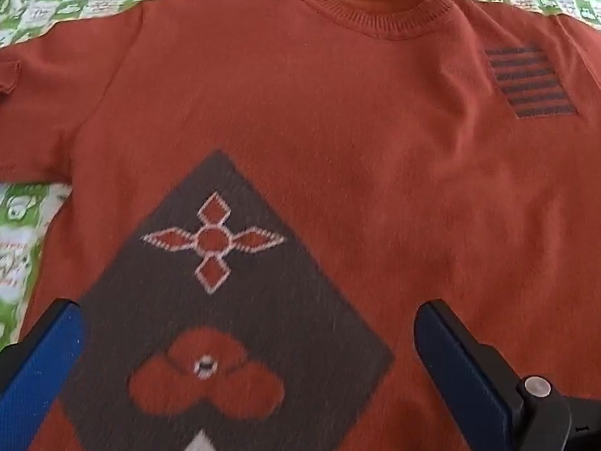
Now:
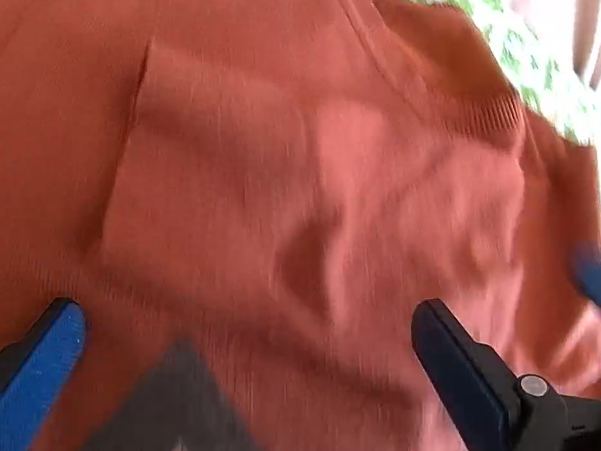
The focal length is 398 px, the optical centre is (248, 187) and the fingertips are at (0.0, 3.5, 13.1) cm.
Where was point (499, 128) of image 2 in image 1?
[433, 19]
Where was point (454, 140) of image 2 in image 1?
[405, 42]
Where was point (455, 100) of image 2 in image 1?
[394, 16]
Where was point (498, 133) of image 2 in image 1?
[434, 22]
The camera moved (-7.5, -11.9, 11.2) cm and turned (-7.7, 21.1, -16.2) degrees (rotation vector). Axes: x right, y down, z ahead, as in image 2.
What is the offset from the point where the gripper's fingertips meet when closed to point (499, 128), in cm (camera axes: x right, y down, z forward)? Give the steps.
In image 1: (433, 19)
Lens distortion: large, but it mostly cancels out here
Without the rotation = (433, 19) rotated by (7.7, -21.1, 16.2) degrees = (325, 12)
Shift in x = 325 - 499 = -174 px
Pixels from centre = 325 - 248 = 77 px
Depth = (focal length · move right - pixels from centre · move ahead) / shift = (398 · (-7.5) - 77 · 11.2) / (-174) = (-2985 - 862.4) / (-174) = -3847.4 / (-174) = 22.1 cm
Right of the camera ≈ 16.4 cm
Down from the camera ≈ -3.8 cm
From the fingertips = (right, down, depth) - fingertips = (16.4, -3.8, 22.1) - (0.0, 3.5, 13.1) = (16.4, -7.3, 9.0) cm
Would closing now pinch that exact spot? no
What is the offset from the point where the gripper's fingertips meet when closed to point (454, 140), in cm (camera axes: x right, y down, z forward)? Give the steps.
In image 1: (405, 42)
Lens distortion: large, but it mostly cancels out here
Without the rotation = (405, 42) rotated by (7.7, -21.1, 16.2) degrees = (296, 23)
Shift in x = 296 - 454 = -158 px
Pixels from centre = 296 - 248 = 48 px
Depth = (focal length · move right - pixels from centre · move ahead) / shift = (398 · (-7.5) - 48 · 11.2) / (-158) = (-2985 - 537.6) / (-158) = -3522.6 / (-158) = 22.3 cm
Right of the camera ≈ 12.8 cm
Down from the camera ≈ -2.9 cm
From the fingertips = (right, down, depth) - fingertips = (12.8, -2.9, 22.3) - (0.0, 3.5, 13.1) = (12.8, -6.4, 9.2) cm
Would closing now pinch that exact spot? no
